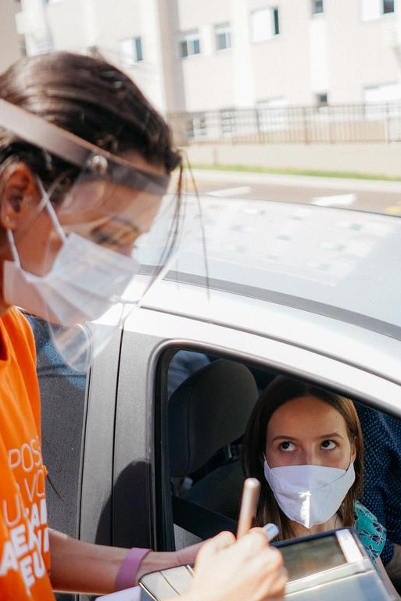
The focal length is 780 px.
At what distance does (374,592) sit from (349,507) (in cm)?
87

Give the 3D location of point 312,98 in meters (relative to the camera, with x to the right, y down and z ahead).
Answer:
(3.53, -6.37, 24.80)

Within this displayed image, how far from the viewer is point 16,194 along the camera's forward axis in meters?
1.03

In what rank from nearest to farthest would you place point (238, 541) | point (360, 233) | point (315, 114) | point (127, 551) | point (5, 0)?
1. point (238, 541)
2. point (127, 551)
3. point (360, 233)
4. point (315, 114)
5. point (5, 0)

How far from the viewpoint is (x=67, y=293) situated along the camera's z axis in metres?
1.14

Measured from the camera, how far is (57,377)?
5.60 feet

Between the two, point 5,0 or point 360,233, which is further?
point 5,0

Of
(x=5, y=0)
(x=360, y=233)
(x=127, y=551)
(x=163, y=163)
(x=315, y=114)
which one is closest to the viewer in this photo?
(x=163, y=163)

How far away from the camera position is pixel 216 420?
2.10m

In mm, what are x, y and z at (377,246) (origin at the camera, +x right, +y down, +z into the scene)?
(429, -131, 1880)

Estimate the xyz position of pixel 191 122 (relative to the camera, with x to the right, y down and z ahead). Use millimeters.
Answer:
(-16, -352, 1566)

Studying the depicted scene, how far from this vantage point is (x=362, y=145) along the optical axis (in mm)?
22660

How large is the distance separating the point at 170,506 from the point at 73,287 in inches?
25.4

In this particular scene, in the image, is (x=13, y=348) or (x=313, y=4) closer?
(x=13, y=348)

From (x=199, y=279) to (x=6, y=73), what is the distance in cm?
61

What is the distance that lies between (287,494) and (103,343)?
609 mm

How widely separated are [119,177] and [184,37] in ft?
94.0

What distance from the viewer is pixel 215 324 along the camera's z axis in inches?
57.8

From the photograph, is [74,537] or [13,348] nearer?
[13,348]

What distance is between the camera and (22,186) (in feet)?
3.37

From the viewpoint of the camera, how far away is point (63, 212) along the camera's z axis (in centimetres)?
106

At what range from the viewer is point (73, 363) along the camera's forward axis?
1374mm

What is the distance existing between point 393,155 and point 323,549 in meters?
21.7
